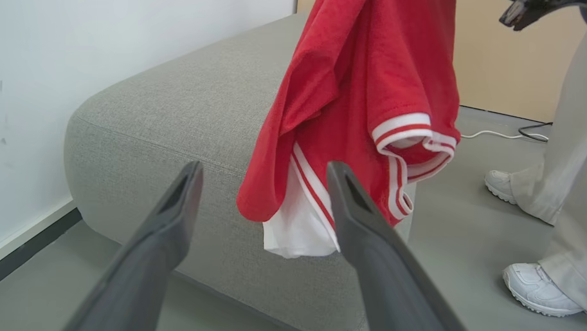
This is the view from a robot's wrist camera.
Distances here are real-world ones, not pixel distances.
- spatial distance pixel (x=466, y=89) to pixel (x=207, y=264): 144.8 cm
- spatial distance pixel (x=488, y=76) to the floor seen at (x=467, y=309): 115.9 cm
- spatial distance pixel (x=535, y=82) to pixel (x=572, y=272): 108.0 cm
